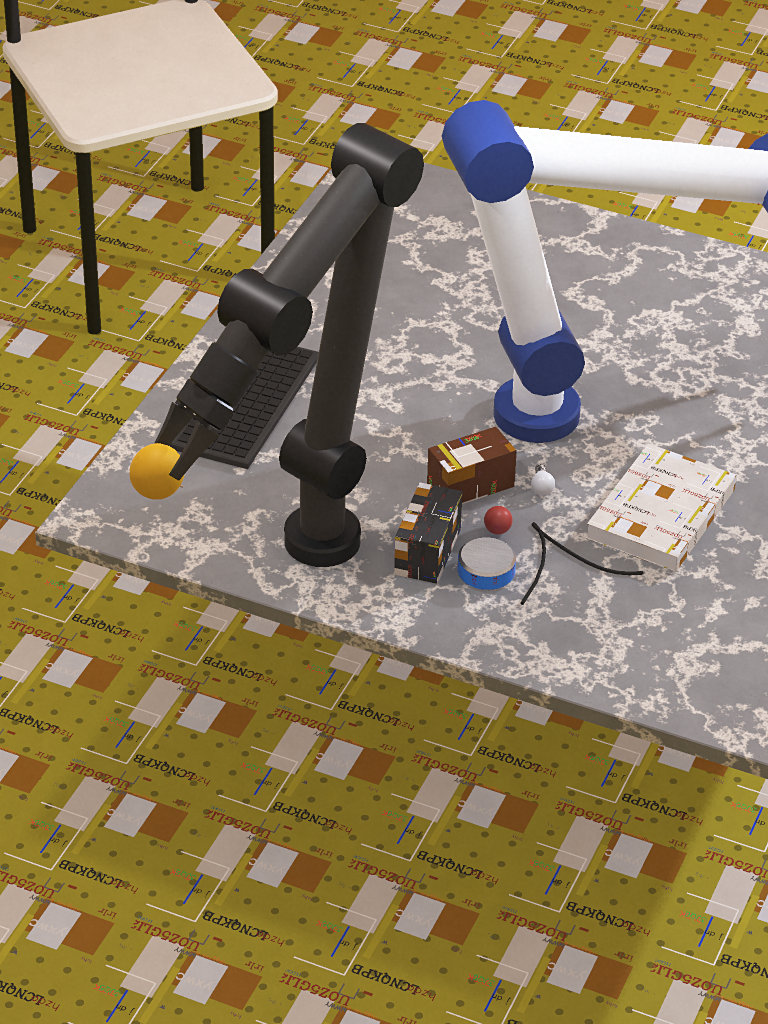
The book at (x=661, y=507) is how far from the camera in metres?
4.10 m
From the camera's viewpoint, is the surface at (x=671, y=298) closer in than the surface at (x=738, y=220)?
yes
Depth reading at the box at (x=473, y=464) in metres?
4.10 m
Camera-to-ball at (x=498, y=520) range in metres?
4.07 m
